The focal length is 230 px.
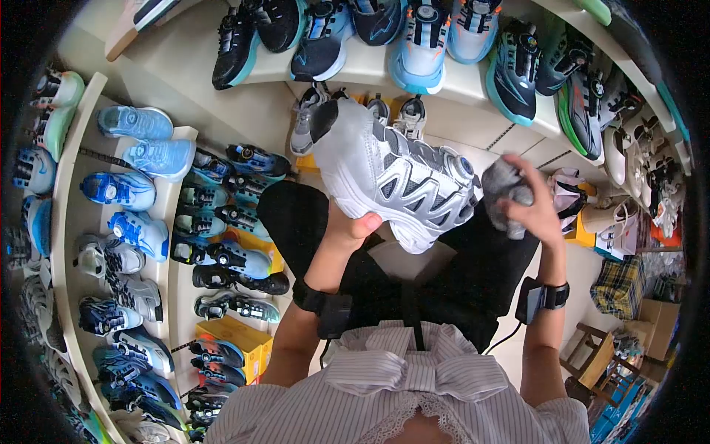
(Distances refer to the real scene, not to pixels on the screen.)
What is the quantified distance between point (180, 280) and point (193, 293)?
0.097 metres

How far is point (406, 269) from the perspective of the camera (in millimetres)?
507

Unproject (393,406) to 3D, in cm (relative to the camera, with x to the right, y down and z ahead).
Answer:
(3.6, 16.1, 15.6)

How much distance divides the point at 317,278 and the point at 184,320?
845 millimetres

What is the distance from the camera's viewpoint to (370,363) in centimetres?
19.8

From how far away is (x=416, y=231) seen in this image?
273 mm

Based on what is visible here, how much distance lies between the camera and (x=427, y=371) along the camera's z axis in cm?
18.7

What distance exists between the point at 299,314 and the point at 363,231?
16.8cm

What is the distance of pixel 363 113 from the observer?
0.156m

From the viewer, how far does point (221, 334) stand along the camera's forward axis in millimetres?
798

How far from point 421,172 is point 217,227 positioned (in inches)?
29.65

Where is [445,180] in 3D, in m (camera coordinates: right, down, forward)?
(0.089, -0.044, 0.202)

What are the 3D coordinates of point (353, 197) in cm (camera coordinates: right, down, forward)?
(0.0, -2.5, 18.8)

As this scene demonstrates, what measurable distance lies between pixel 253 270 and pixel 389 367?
60.7cm

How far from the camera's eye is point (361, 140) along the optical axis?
6.19 inches

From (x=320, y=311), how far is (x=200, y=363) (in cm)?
78.3

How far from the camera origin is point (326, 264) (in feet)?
0.900

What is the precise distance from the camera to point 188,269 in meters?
0.713
